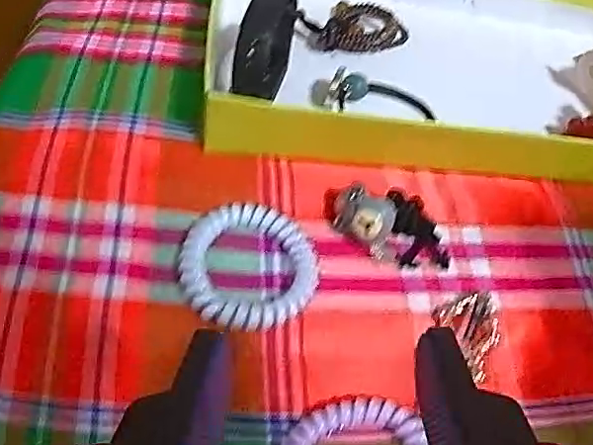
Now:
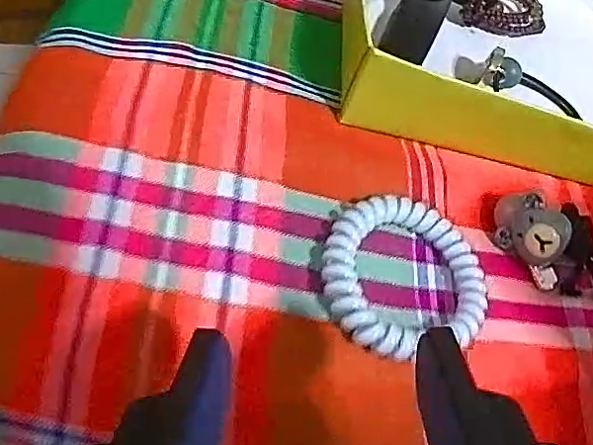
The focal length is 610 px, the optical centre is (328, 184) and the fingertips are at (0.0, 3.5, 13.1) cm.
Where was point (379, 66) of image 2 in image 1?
[217, 107]
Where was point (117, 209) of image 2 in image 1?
[32, 239]
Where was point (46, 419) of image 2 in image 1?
out of view
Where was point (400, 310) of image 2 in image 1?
[246, 290]
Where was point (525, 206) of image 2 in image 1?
[351, 197]
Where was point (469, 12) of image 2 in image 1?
[324, 39]
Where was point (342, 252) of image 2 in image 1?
[192, 251]
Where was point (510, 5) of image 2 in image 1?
[368, 26]
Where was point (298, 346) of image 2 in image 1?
[162, 324]
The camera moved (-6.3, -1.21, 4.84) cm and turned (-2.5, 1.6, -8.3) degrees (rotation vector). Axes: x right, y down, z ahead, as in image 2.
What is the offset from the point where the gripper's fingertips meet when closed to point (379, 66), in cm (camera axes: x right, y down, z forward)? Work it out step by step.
Same point in image 1: (217, 107)
Lens distortion: small
Without the rotation = (217, 107) rotated by (2.5, -1.6, 8.3) degrees = (213, 63)
Shift in x = 213 - 379 = -166 px
Pixels from centre = 213 - 328 = -115 px
Depth = (focal length × move right - pixels from centre × move ahead) / shift = (610 × (-6.3) - (-115) × 4.84) / (-166) = (-3843 - (-556.6)) / (-166) = -3286.4 / (-166) = 19.8 cm
Right of the camera = (x - centre x) × depth / focal length = (379 - 328) × 19.8 / 610 = 1.7 cm
Down from the camera = (y - centre y) × depth / focal length = (66 - 184) × 19.8 / 610 = -3.8 cm
Offset = (right, down, depth) - fingertips = (1.7, -3.8, 19.8) - (0.0, 3.5, 13.1) = (1.7, -7.3, 6.7) cm
Is that point where the fingertips would close? no
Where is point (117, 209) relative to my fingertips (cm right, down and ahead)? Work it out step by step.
Same point in image 1: (32, 239)
Lens distortion: too large to triangulate
Estimated depth ≈ 16.7 cm
Right of the camera ≈ -6.1 cm
Down from the camera ≈ 0.7 cm
Offset = (right, down, depth) - fingertips = (-6.1, 0.7, 16.7) - (0.0, 3.5, 13.1) = (-6.1, -2.8, 3.6) cm
Is that point where the fingertips would close? no
